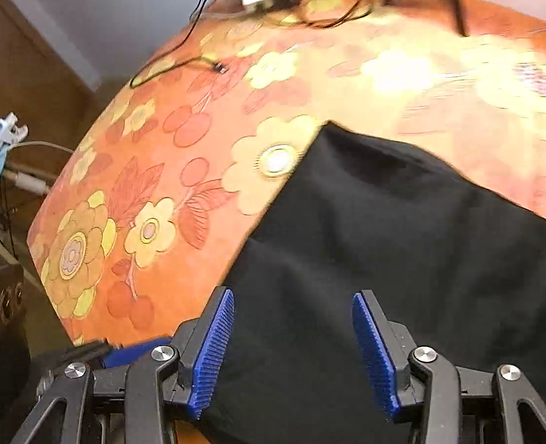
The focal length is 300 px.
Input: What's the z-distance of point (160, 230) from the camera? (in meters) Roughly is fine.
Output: Approx. 0.27 meters
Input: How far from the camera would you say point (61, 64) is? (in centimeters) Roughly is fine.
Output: Approx. 113 centimeters
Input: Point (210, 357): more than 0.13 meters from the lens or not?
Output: No
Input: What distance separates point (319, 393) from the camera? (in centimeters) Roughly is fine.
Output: Approx. 16 centimeters
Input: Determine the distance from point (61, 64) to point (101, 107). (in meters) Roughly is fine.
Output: Approx. 0.36 meters
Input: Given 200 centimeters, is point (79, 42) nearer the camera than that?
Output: Yes
